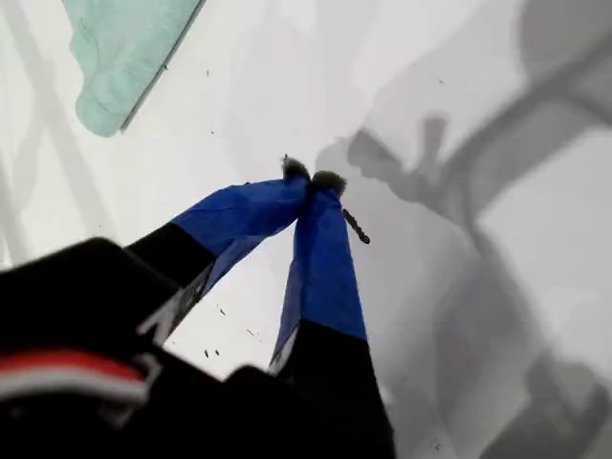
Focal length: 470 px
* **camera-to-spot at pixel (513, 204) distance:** 16 cm.
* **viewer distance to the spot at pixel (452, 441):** 19 cm.
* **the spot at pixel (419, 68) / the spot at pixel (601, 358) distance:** 11 cm.
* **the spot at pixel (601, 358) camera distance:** 15 cm.
